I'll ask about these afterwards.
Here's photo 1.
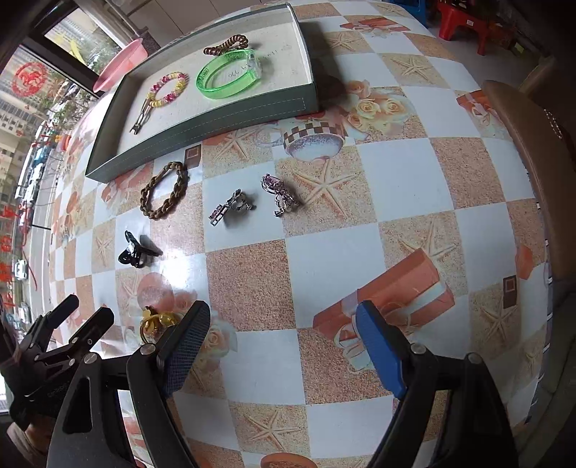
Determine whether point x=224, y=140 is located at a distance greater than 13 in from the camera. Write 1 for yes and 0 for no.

0

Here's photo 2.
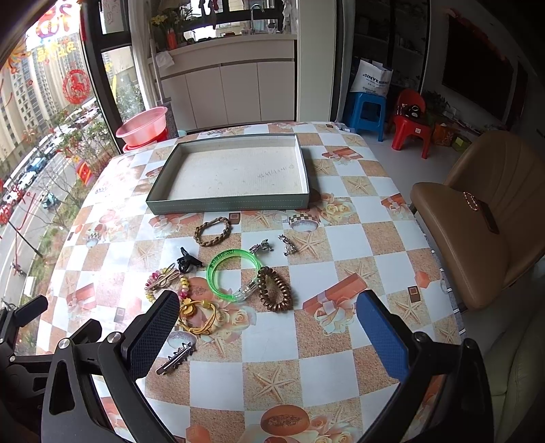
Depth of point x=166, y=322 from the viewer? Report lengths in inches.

3.5 in.

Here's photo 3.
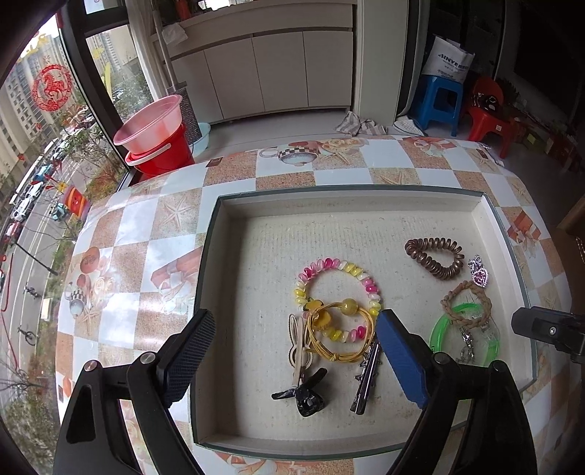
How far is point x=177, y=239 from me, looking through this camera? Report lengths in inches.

8.8 in.

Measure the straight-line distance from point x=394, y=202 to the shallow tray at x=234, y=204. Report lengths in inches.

6.2 in.

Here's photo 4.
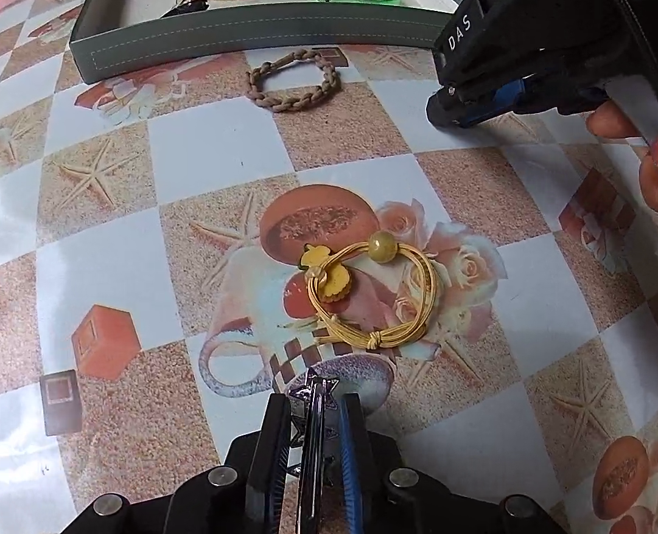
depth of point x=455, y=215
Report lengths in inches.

7.1 in.

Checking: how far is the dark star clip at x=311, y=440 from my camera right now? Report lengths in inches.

4.2 in.

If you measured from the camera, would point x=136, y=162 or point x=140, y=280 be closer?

Point x=140, y=280.

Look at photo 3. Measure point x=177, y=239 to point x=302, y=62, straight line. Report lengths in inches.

53.0 in.

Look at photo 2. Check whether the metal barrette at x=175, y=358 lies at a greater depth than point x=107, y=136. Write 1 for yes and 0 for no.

0

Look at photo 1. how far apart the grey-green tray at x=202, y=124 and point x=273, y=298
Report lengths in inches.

6.1 in.

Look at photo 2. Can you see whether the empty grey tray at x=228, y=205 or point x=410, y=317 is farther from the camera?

The empty grey tray at x=228, y=205.

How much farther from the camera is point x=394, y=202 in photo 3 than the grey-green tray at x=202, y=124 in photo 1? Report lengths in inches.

1.7 in.

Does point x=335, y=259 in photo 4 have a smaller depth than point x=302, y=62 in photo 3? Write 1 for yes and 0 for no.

1

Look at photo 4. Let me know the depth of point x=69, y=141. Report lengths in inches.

6.6 in.

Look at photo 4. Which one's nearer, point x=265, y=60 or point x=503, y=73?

Point x=503, y=73.

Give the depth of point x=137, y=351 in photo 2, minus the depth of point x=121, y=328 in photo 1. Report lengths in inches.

-4.9 in.

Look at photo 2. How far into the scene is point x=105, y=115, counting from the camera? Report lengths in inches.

37.3 in.

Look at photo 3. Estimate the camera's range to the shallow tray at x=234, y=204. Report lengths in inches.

8.2 in.

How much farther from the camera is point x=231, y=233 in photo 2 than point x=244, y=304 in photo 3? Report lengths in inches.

5.7 in.

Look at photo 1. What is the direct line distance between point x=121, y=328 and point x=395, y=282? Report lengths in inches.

10.7 in.

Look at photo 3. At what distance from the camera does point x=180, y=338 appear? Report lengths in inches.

3.0 in.

